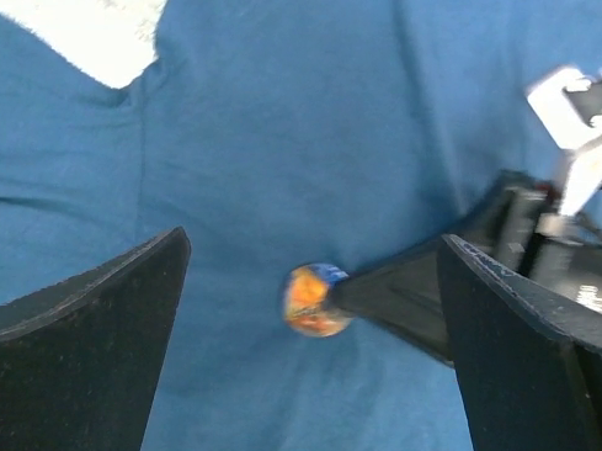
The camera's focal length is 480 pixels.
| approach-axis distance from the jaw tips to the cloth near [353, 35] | 16.7 centimetres |
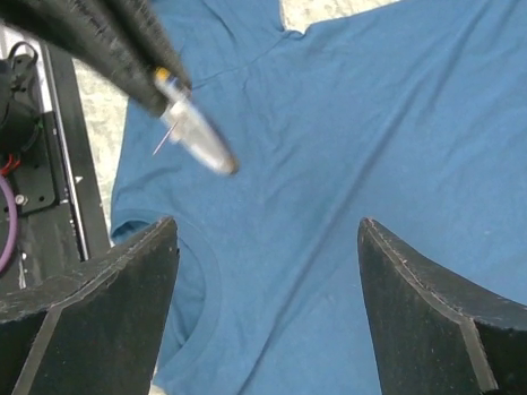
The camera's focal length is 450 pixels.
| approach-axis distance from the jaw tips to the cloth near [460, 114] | 30.7 centimetres |
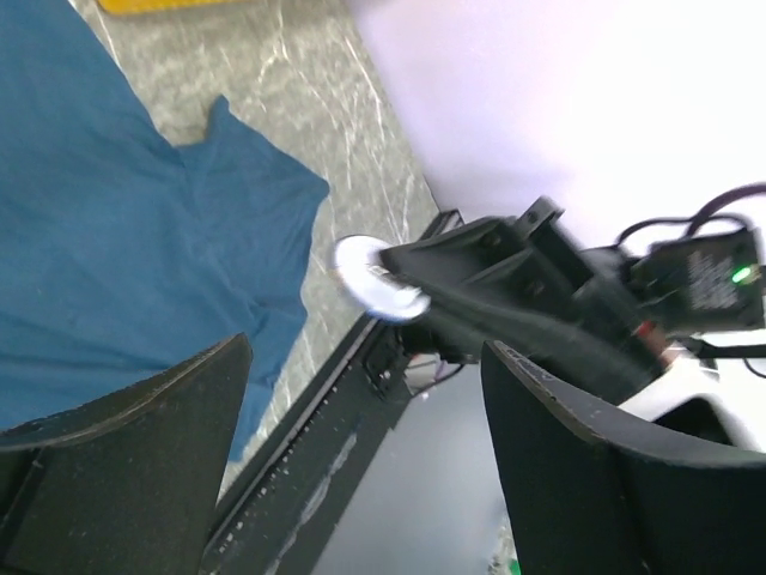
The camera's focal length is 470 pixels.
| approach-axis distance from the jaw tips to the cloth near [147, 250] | 20.0 centimetres |
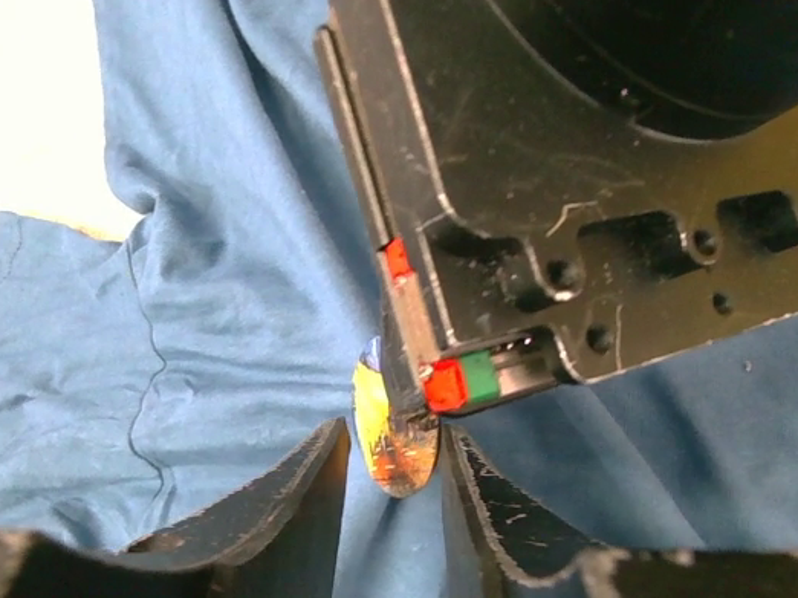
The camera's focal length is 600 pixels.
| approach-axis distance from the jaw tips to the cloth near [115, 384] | 7.4 centimetres |
